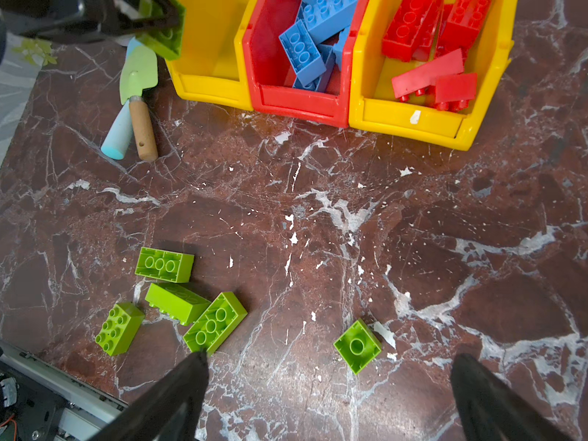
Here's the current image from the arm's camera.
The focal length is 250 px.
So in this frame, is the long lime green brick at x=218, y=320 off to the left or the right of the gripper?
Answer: left
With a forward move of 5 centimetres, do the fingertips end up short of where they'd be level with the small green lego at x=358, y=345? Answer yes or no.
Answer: yes
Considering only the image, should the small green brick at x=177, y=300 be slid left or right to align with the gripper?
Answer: right
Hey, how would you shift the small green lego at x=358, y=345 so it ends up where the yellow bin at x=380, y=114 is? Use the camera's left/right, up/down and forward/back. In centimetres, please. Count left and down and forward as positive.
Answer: -2.3, -20.8, 1.1
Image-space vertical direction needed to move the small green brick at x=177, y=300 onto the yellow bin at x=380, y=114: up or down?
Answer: up
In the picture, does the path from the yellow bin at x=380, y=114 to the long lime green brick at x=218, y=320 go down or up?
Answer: down
